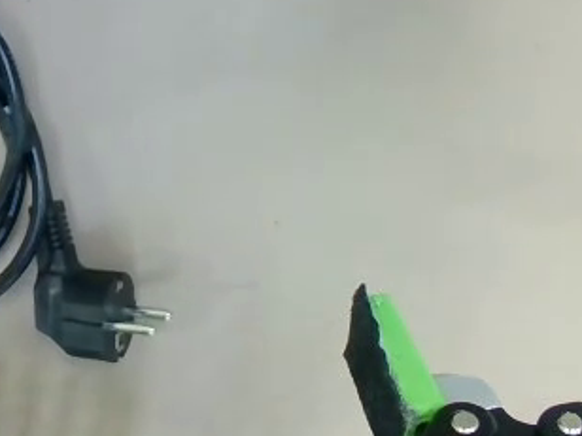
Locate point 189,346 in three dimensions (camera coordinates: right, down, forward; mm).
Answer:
(-44, 57, 299)

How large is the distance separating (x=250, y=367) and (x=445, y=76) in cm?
15.4

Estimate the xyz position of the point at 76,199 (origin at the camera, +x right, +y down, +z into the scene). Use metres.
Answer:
(-0.087, -0.007, 0.271)

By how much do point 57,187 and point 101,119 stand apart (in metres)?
0.034

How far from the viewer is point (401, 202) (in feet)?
0.975

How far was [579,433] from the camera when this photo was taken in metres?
0.101

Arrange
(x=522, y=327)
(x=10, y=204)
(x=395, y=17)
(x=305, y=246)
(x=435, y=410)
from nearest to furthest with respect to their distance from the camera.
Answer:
(x=435, y=410)
(x=10, y=204)
(x=395, y=17)
(x=305, y=246)
(x=522, y=327)

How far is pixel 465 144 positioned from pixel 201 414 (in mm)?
171

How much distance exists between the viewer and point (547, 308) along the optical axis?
0.328 meters

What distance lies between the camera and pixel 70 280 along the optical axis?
25.9cm

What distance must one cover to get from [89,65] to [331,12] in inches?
3.92

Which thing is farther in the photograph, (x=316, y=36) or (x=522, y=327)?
(x=522, y=327)

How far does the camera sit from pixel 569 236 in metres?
0.319

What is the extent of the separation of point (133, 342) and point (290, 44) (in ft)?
0.475

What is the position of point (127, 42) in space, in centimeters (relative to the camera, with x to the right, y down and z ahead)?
(-6.3, -6.9, 25.7)

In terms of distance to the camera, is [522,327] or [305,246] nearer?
[305,246]

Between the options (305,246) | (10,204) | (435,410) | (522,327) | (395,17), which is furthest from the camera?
(522,327)

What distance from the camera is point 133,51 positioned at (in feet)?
0.848

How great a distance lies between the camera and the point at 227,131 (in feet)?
0.901

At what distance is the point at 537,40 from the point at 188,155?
0.535 feet

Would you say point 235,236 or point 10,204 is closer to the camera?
point 10,204

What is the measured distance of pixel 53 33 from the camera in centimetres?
25.1

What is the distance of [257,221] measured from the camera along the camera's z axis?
11.33 inches
